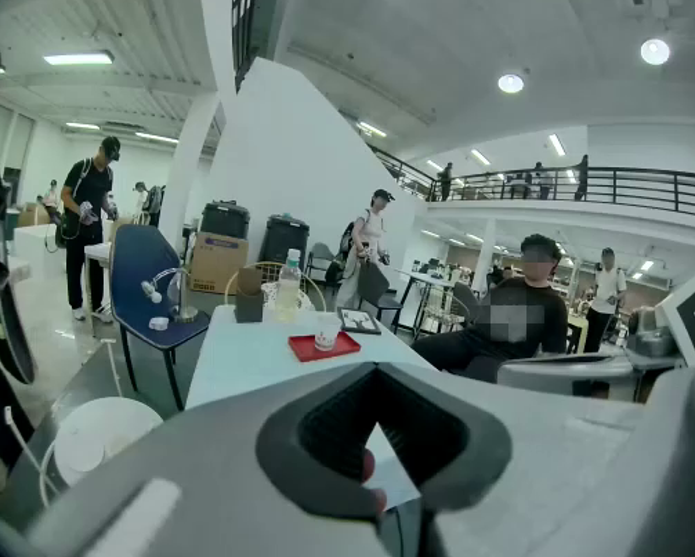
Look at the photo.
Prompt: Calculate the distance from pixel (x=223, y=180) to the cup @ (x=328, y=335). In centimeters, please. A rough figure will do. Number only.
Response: 317

